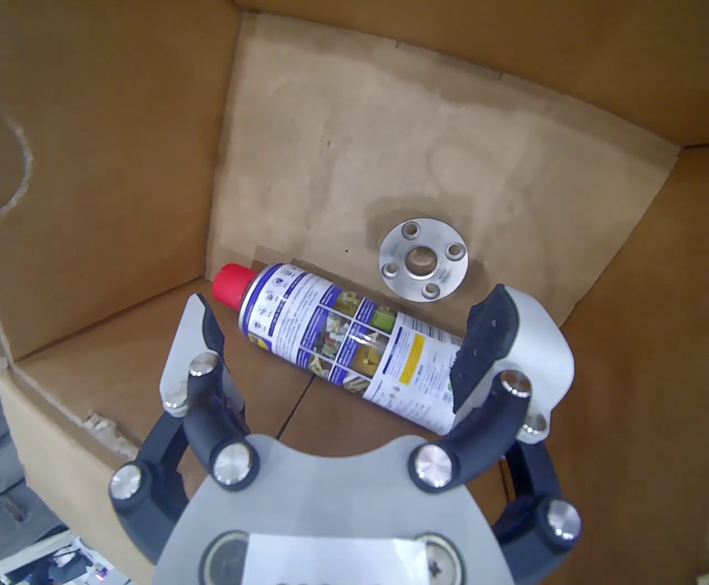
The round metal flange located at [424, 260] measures 0.055 meters across.
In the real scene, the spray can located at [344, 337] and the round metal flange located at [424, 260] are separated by 0.071 meters, point to point.
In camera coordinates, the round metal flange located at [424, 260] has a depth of 0.171 meters.
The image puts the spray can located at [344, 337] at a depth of 0.161 meters.
